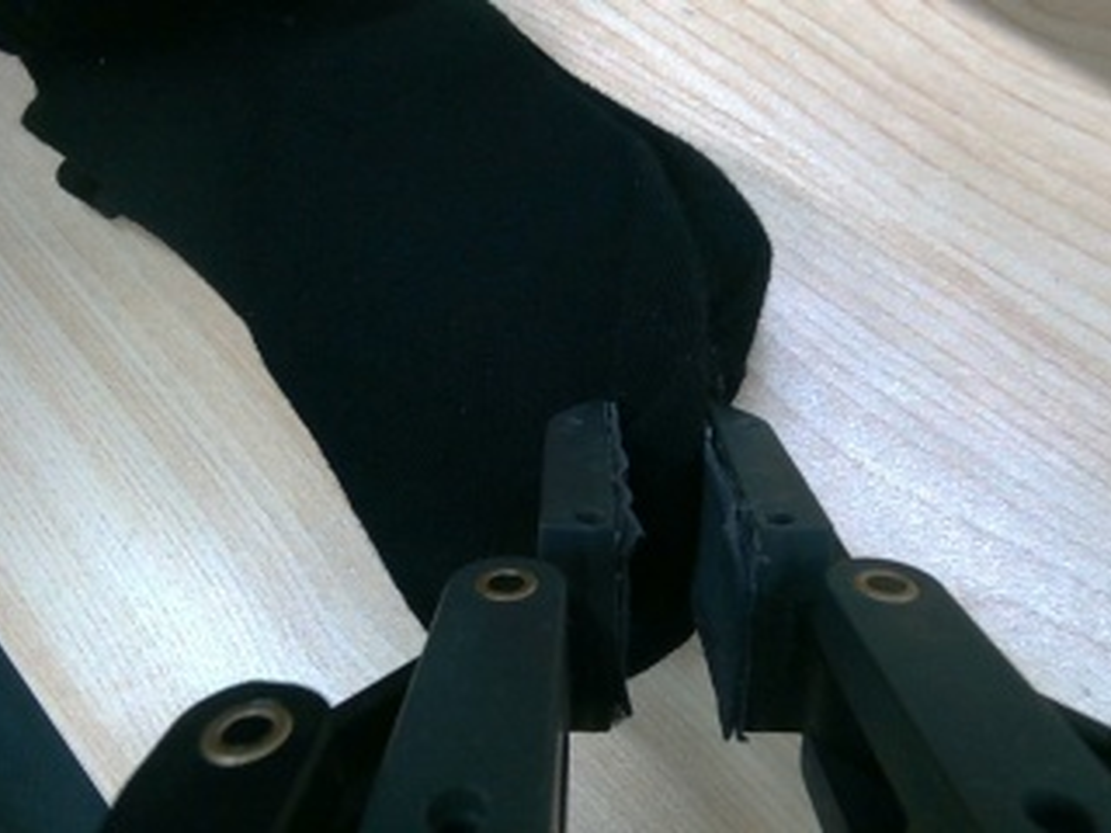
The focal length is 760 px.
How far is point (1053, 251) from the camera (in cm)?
12.7
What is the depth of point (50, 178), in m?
0.178
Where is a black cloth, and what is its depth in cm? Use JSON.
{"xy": [484, 258], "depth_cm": 13.2}
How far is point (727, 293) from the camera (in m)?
0.112
